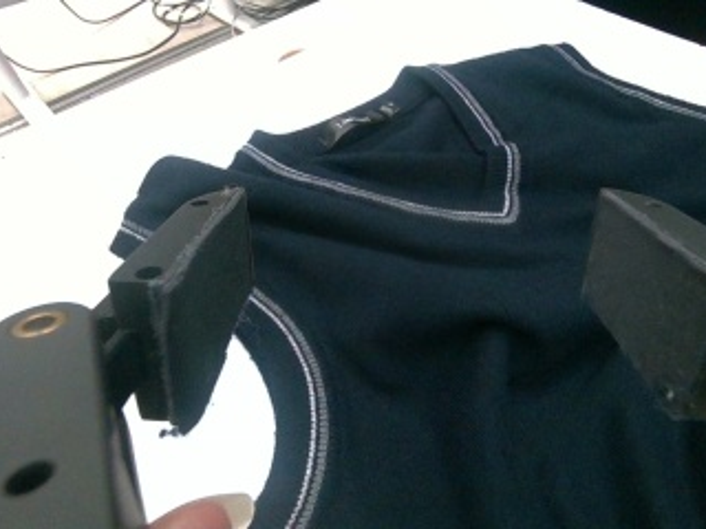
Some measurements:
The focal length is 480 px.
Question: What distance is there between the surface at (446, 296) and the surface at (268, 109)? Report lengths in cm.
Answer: 21.9

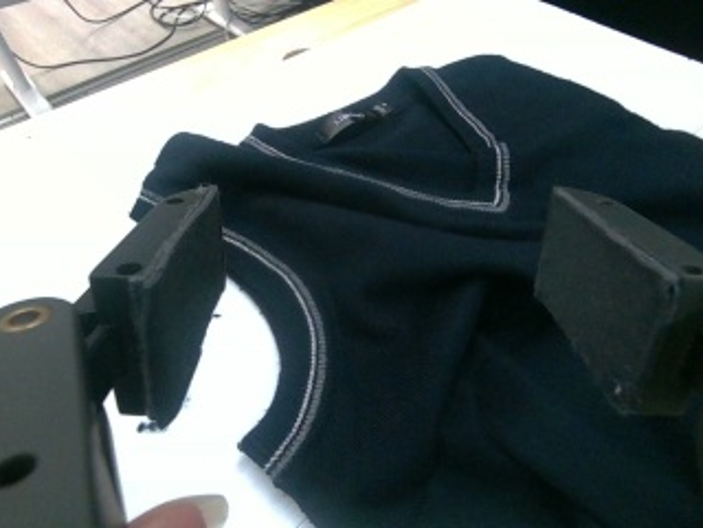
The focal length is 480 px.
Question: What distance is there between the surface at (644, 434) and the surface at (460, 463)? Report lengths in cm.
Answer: 8.5

